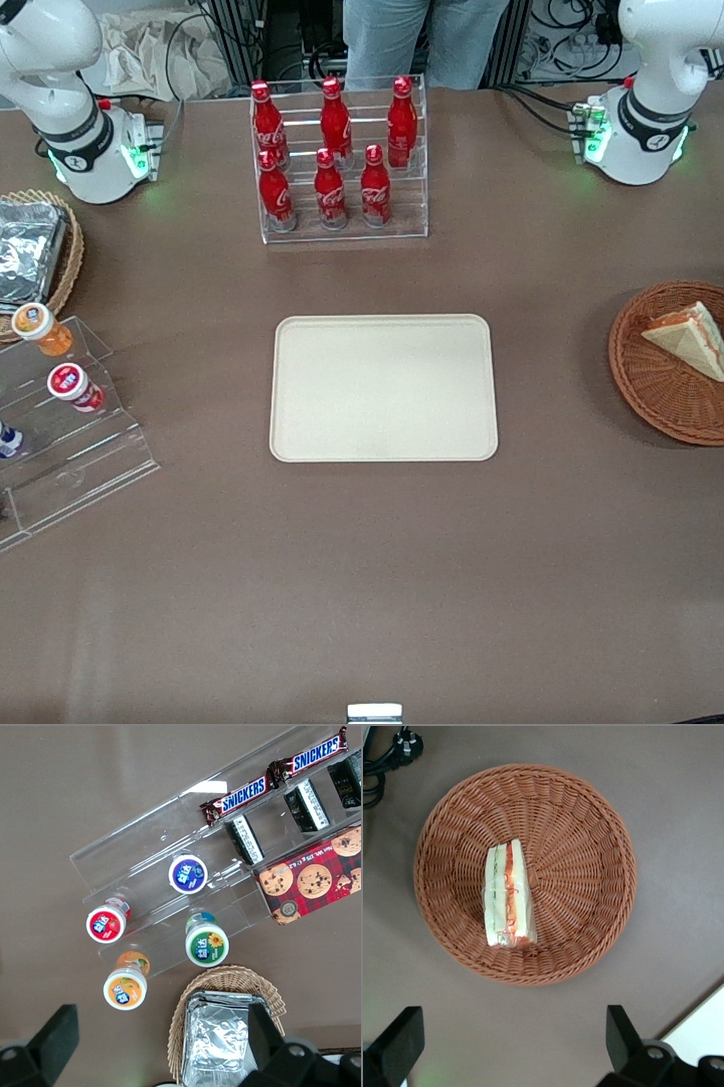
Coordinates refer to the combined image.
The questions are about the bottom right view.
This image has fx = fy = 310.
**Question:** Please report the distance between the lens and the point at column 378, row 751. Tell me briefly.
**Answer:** 17.4 inches from the camera.

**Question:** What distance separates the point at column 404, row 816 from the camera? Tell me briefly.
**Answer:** 18.1 inches.

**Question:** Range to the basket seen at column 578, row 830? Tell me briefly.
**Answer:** About 17.2 inches.

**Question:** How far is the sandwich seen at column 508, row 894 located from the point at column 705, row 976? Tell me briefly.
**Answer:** It comes to 13.2 inches.

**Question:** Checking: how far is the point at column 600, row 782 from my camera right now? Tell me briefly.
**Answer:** Depth: 17.1 inches.

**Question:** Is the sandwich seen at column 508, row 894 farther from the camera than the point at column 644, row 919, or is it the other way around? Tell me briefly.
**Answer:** The more distant is the point at column 644, row 919.

